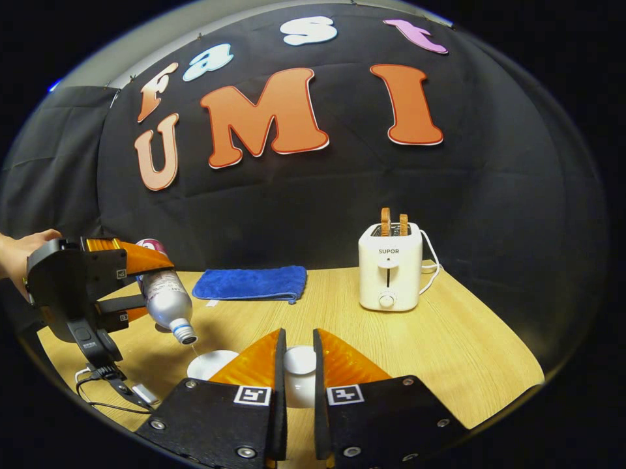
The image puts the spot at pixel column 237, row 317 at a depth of 396 mm.
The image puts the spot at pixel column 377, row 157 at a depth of 465 mm.
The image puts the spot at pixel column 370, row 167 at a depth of 478 mm.
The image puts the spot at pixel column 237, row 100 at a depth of 448 mm.
